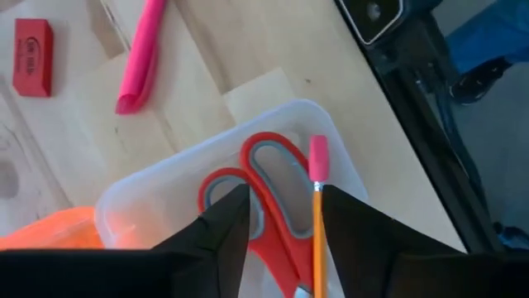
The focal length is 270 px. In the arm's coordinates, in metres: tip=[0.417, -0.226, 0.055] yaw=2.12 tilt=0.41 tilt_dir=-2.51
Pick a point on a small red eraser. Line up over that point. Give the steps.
Small red eraser: at (33, 55)
Where the gripper would land: (286, 188)
Error right in the picture ≈ -0.161 m
Error up in the picture ≈ 0.084 m
Picture right, in the arm's axes = (cos(yaw), sin(yaw)) = (cos(2.12), sin(2.12)) = (-0.522, 0.853)
Picture up, in the arm's axes = (-sin(yaw), cos(yaw)) = (-0.853, -0.522)
Move = error right × picture right + error up × picture up = -0.161 × (-0.522, 0.853) + 0.084 × (-0.853, -0.522) = (0.012, -0.181) m
New position = tip + move = (0.417, -0.226) + (0.012, -0.181) = (0.429, -0.407) m
Distance to move = √(0.012² + (-0.181)²) = 0.181 m
Lined up to begin with (within 0.02 m)? 0.181 ≥ 0.02, so no
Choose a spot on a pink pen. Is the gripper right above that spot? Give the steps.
Pink pen: at (142, 53)
Where the gripper would land: (286, 188)
Error right in the picture ≈ -0.087 m
Error up in the picture ≈ 0.082 m
Picture right, in the arm's axes = (cos(yaw), sin(yaw)) = (cos(2.12), sin(2.12)) = (-0.522, 0.853)
Picture up, in the arm's axes = (-sin(yaw), cos(yaw)) = (-0.853, -0.522)
Move = error right × picture right + error up × picture up = -0.087 × (-0.522, 0.853) + 0.082 × (-0.853, -0.522) = (-0.025, -0.117) m
New position = tip + move = (0.417, -0.226) + (-0.025, -0.117) = (0.392, -0.343) m
Distance to move = √((-0.025)² + (-0.117)²) = 0.120 m
Lined up (within 0.02 m)? 0.120 ≥ 0.02, so no
